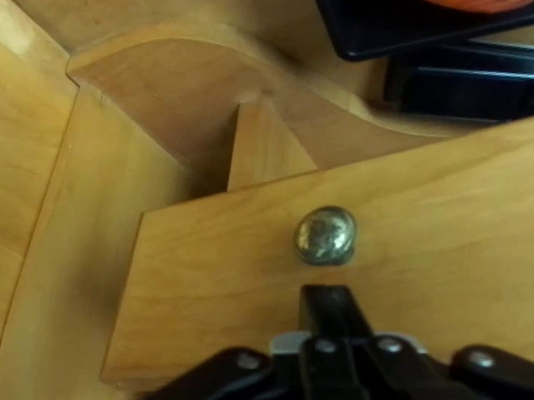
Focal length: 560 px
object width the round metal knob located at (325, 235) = 2.1 centimeters
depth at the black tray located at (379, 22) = 28.5 centimeters
